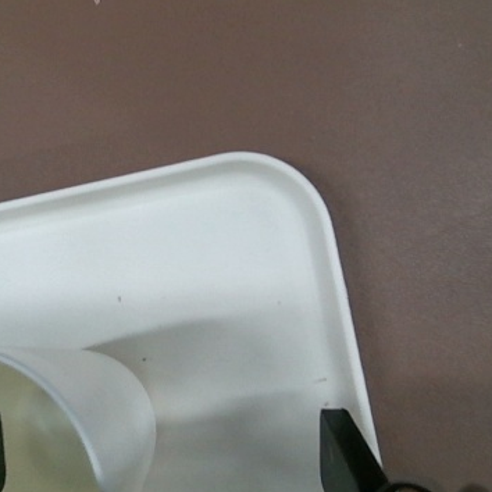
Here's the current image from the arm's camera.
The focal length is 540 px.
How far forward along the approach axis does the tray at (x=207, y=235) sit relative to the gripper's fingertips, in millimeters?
Around 46 millimeters forward.
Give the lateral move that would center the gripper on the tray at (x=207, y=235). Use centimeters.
My estimate is 1.5 centimeters right.
